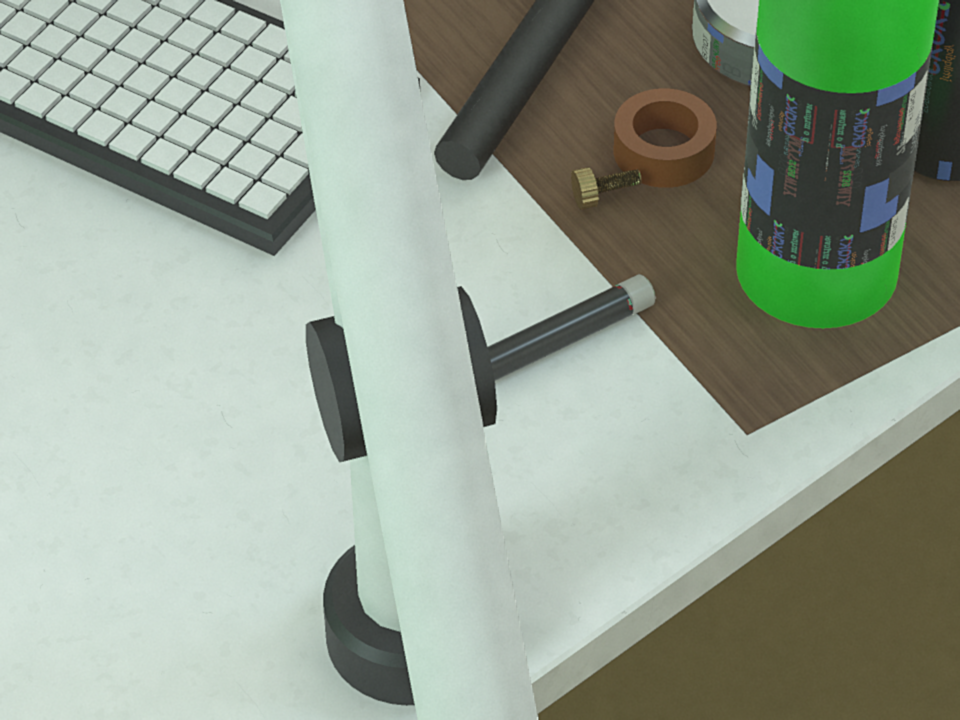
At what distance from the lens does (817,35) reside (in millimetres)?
1221

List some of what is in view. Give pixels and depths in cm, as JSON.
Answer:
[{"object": "bolt", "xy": [594, 186], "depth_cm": 139.2}]

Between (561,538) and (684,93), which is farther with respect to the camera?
(684,93)

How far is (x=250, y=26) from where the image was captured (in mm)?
1467

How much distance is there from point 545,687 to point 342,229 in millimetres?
295

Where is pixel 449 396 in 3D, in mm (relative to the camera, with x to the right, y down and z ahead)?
(-11, 13, 1020)

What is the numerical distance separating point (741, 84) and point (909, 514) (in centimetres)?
69.1

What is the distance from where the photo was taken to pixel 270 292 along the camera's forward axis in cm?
137.1

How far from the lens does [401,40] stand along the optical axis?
1.022m

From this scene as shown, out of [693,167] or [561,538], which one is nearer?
[561,538]

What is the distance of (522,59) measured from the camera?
1438 mm

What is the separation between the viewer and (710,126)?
1414 millimetres

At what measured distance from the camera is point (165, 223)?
140.1 cm

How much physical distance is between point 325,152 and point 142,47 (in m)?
0.460

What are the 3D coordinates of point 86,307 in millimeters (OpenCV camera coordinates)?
(-184, -25, 1366)

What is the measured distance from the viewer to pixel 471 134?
140.3cm

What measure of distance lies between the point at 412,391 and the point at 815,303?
372 mm

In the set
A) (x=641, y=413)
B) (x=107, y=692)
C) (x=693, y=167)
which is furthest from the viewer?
(x=693, y=167)
